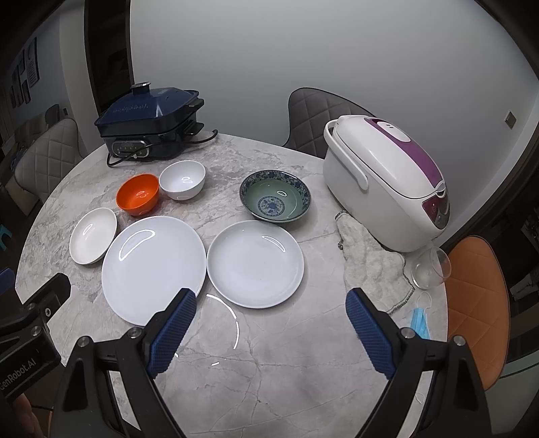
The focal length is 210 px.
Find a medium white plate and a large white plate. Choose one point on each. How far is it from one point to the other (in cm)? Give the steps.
Medium white plate: at (255, 262), depth ≈ 38.5 cm
Large white plate: at (158, 256), depth ≈ 36.4 cm
Offset across the image ≈ 19.4 cm
Depth offset = 38.5 - 36.4 = 2.1 cm
Straight-line distance = sqrt(offset across the image^2 + depth offset^2) = sqrt(19.4^2 + 2.1^2) = 19.5 cm
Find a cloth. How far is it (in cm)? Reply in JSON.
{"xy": [373, 268], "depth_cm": 37.7}
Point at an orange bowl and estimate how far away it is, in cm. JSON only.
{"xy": [137, 195], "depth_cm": 42.3}
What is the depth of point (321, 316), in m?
0.339
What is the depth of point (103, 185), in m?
0.450
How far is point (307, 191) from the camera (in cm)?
43.6
